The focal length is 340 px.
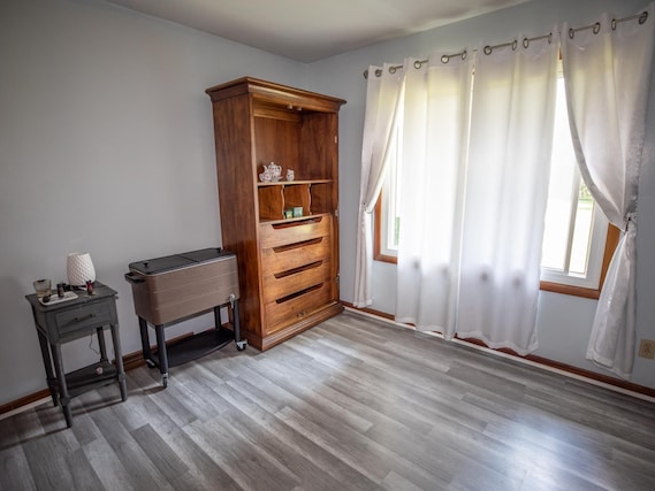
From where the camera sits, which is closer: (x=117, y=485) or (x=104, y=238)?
(x=117, y=485)

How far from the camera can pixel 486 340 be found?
2.54m

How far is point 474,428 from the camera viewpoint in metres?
1.85

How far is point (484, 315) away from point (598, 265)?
2.53ft

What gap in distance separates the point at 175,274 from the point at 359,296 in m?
1.57

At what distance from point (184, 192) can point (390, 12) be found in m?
1.89

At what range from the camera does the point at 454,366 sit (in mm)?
2434

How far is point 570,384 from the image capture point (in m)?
2.20

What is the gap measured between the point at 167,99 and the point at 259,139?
75cm

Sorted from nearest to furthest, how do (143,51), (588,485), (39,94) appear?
1. (588,485)
2. (39,94)
3. (143,51)

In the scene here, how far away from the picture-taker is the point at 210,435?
182 centimetres

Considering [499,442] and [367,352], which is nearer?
[499,442]

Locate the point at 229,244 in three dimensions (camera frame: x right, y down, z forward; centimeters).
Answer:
(-78, -1, 276)

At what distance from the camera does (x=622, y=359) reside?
6.62ft

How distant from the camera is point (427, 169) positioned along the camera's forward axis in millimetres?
2568

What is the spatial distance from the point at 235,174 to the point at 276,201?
1.35 feet

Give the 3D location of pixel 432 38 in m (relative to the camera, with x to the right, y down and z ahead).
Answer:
(0.77, -1.52, 2.52)

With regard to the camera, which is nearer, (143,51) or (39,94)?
(39,94)

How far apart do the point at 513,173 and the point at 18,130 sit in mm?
2892

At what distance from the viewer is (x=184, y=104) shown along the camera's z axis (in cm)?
251

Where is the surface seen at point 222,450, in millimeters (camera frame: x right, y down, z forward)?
(-523, 1023, 1726)

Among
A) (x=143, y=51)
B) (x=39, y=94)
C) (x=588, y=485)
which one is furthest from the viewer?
(x=143, y=51)

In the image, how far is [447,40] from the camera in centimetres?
245
